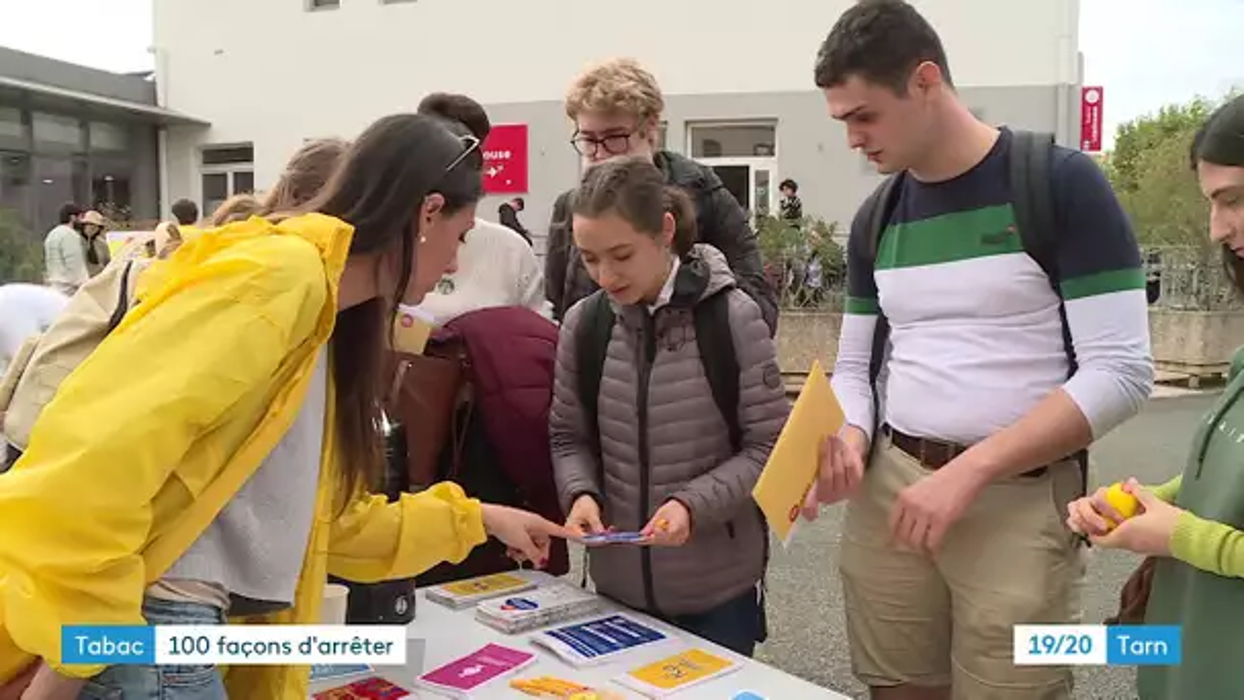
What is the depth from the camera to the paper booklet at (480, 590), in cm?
212.1
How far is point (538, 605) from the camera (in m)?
1.96
